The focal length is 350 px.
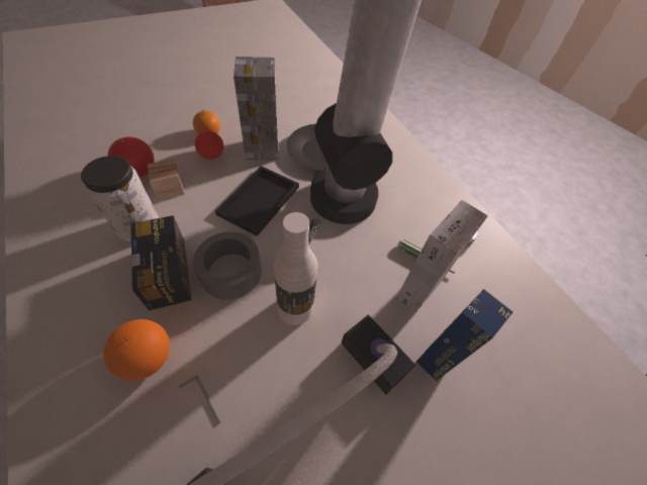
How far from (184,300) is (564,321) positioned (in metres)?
0.649

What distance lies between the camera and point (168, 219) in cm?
58.4

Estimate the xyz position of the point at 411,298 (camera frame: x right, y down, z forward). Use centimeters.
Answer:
(14.6, 9.2, 57.6)

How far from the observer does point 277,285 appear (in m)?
0.487

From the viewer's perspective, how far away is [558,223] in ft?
6.277

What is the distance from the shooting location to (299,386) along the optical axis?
1.694 feet

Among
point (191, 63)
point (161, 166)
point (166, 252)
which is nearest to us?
point (166, 252)

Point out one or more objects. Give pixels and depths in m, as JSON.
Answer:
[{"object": "box", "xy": [465, 334], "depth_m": 0.416}, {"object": "tray", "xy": [257, 200], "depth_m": 0.714}, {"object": "bottle", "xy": [295, 272], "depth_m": 0.446}, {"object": "jar", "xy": [117, 193], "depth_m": 0.541}]

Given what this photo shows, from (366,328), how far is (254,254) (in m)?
0.220

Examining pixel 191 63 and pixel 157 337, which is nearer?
pixel 157 337

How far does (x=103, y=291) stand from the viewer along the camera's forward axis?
581mm

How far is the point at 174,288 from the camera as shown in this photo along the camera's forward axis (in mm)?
538

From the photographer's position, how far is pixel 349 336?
0.521 meters

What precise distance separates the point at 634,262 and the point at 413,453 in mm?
1986

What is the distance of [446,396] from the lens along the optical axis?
0.522 meters

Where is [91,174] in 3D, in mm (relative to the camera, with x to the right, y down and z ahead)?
(-355, -104, 535)

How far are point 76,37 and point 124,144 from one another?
0.649m

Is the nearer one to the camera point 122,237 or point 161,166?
point 122,237
